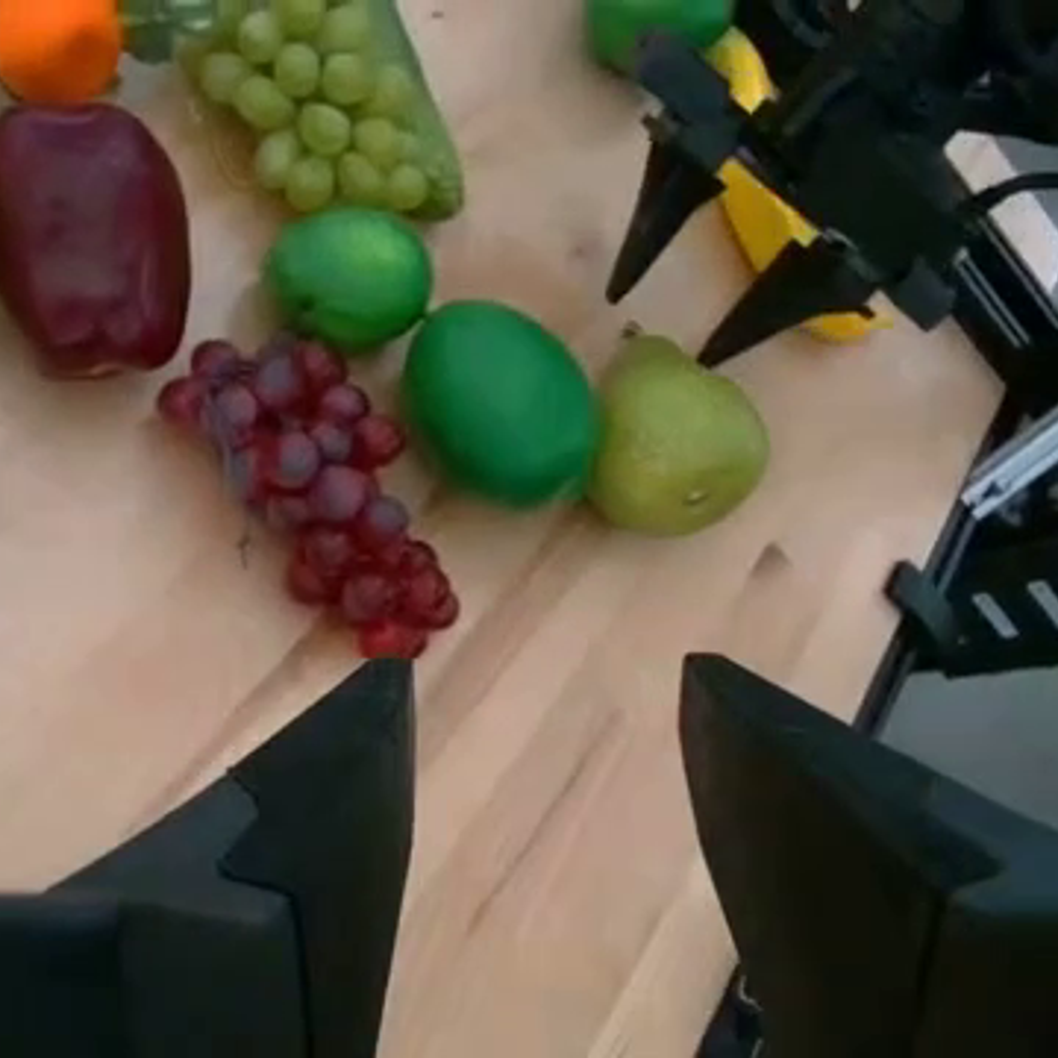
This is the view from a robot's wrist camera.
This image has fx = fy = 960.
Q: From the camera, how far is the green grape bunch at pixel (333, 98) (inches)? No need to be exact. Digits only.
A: 14
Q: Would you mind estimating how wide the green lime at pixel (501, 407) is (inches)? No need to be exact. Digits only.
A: 3
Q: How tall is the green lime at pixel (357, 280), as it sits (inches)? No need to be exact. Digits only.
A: 2
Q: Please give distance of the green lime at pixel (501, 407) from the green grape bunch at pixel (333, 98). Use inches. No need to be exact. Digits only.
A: 5
